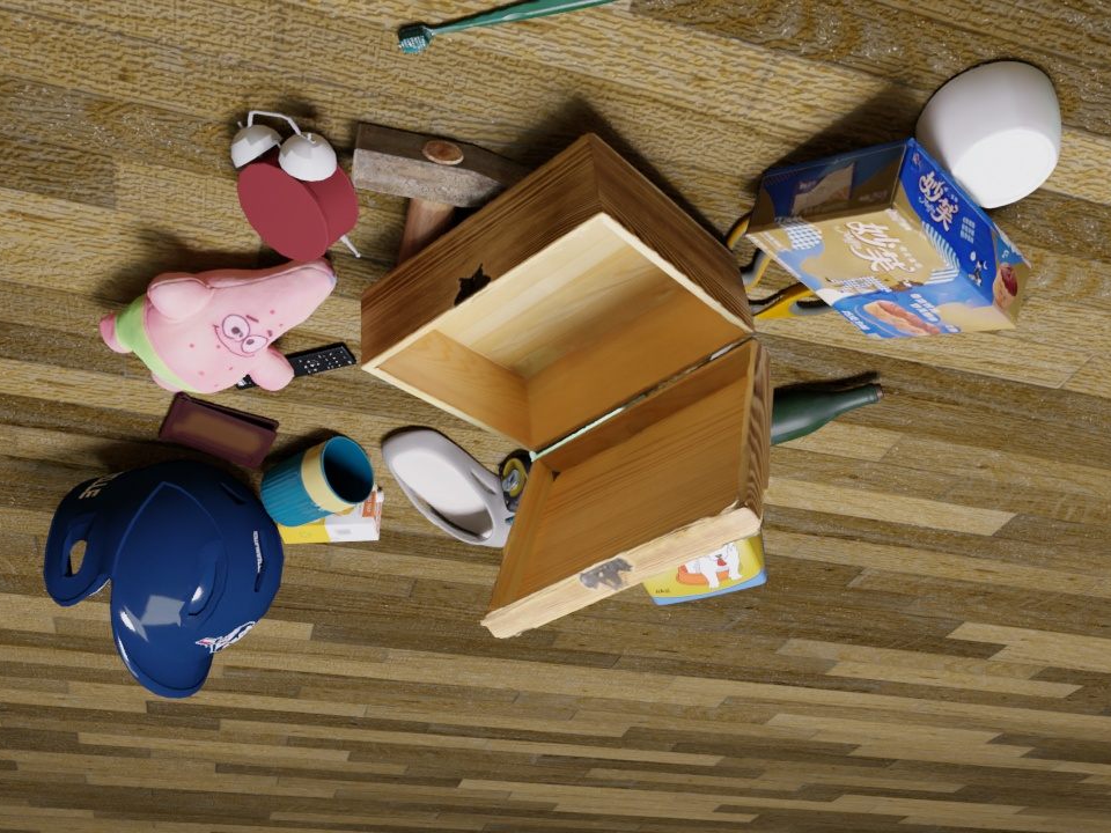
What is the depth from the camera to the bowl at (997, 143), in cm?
87.7
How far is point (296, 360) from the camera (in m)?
1.119
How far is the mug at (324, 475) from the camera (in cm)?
125.3
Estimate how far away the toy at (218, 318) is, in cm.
100.8
